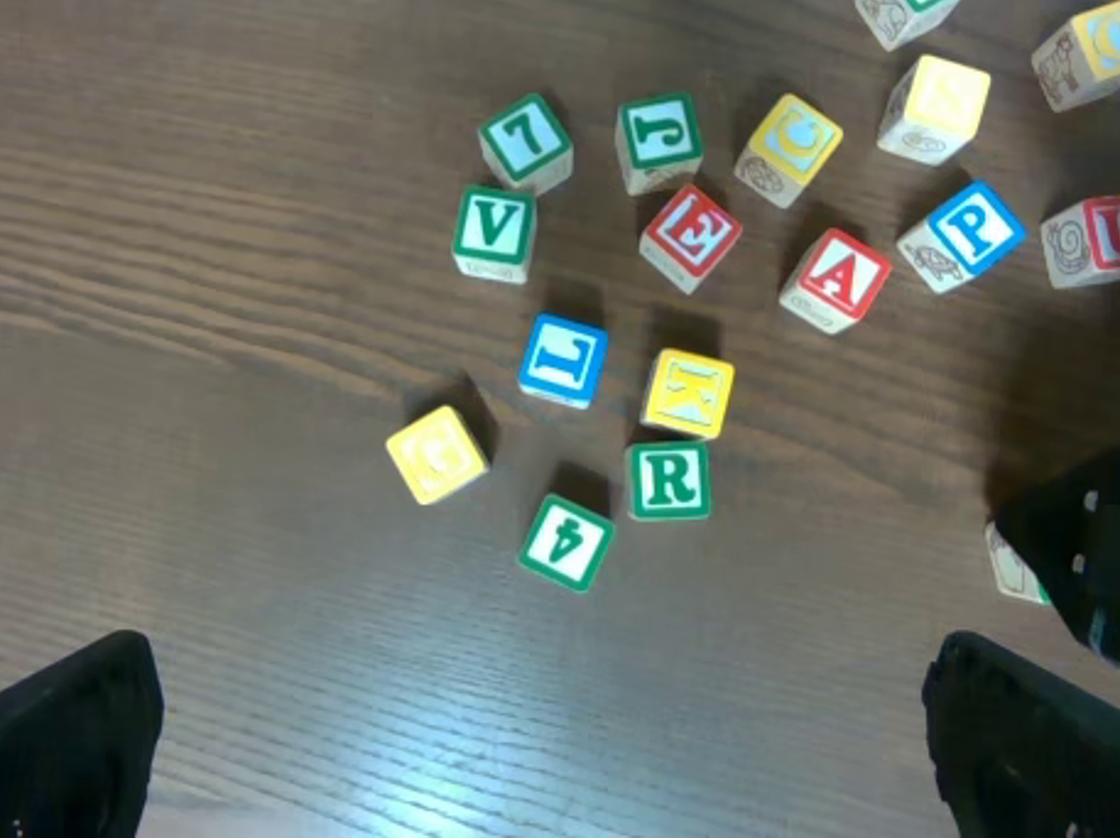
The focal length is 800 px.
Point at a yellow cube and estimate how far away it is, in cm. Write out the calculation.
Pixel: (689, 381)
Edge pixels: (651, 385), (727, 403)
Span in pixels = √((727 − 651)² + (403 − 385)²) = 78 px
Physical span ≈ 3.1 cm
Distance = focal length × physical span ÷ span in pixels = 800 × 3.1 ÷ 78 = 31.8 cm
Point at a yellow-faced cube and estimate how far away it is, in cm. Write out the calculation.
Pixel: (435, 449)
Edge pixels: (416, 421), (456, 488)
Span in pixels = √((456 − 416)² + (488 − 421)²) = 78 px
Physical span ≈ 3.1 cm
Distance = focal length × physical span ÷ span in pixels = 800 × 3.1 ÷ 78 = 31.8 cm
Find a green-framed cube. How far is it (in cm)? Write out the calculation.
Pixel: (493, 229)
Edge pixels: (457, 229), (532, 240)
Span in pixels = √((532 − 457)² + (240 − 229)²) = 76 px
Physical span ≈ 3.1 cm
Distance = focal length × physical span ÷ span in pixels = 800 × 3.1 ÷ 76 = 32.6 cm
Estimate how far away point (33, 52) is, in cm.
37.5
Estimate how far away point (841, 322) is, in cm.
32.7
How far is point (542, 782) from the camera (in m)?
0.33
